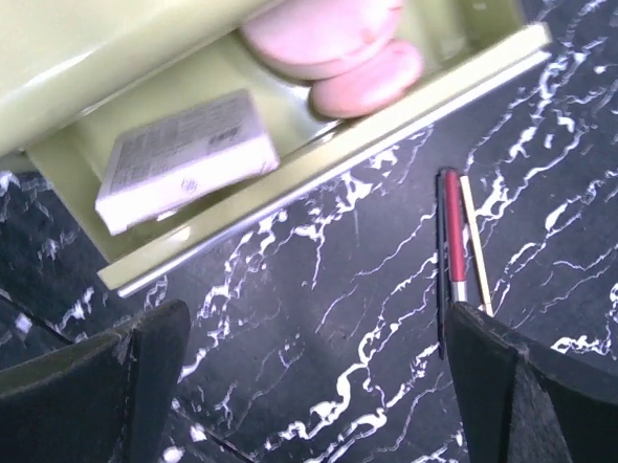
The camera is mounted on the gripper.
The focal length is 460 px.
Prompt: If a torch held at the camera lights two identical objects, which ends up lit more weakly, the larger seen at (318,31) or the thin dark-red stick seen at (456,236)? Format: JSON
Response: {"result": "the thin dark-red stick"}

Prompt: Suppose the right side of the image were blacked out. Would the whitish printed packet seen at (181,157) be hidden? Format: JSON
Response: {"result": "no"}

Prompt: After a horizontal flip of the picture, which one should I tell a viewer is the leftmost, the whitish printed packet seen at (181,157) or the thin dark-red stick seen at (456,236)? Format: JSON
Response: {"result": "the thin dark-red stick"}

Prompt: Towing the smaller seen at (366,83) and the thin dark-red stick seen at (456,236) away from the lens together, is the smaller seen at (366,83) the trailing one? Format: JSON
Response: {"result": "yes"}

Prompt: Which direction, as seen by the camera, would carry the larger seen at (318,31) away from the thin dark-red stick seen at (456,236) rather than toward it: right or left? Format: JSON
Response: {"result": "left"}

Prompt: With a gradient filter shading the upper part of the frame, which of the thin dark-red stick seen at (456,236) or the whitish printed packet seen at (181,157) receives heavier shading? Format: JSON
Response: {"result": "the whitish printed packet"}

